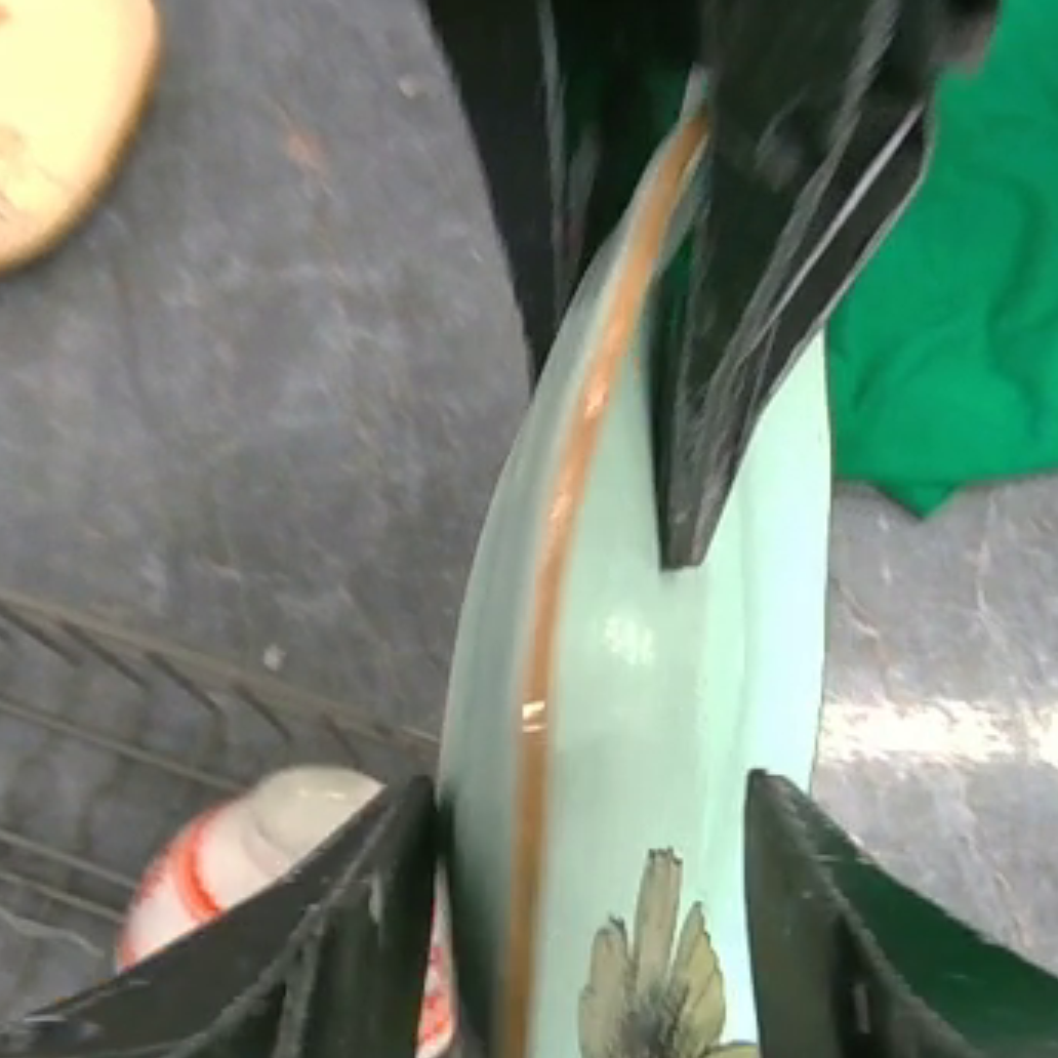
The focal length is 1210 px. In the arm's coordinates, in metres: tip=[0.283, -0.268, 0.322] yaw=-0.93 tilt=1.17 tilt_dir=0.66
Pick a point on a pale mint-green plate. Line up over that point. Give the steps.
Pale mint-green plate: at (622, 690)
Going straight down, the gripper lands at: (588, 807)
Gap right in the image ≈ 0.004 m
Gap up in the image ≈ 0.013 m
Image right, in the arm's axes = (cos(yaw), sin(yaw)) = (cos(-0.93), sin(-0.93)) = (0.598, -0.802)
Image up, in the arm's axes = (-sin(yaw), cos(yaw)) = (0.802, 0.598)
Move = gap right · image right + gap up · image up = 0.004 · (0.598, -0.802) + 0.013 · (0.802, 0.598) = (0.013, 0.005) m
New position = tip + move = (0.283, -0.268) + (0.013, 0.005) = (0.296, -0.263) m
Distance to move = √(0.013² + 0.005²) = 0.014 m
Lined up before moving (within 0.02 m)? 0.014 < 0.02, so yes
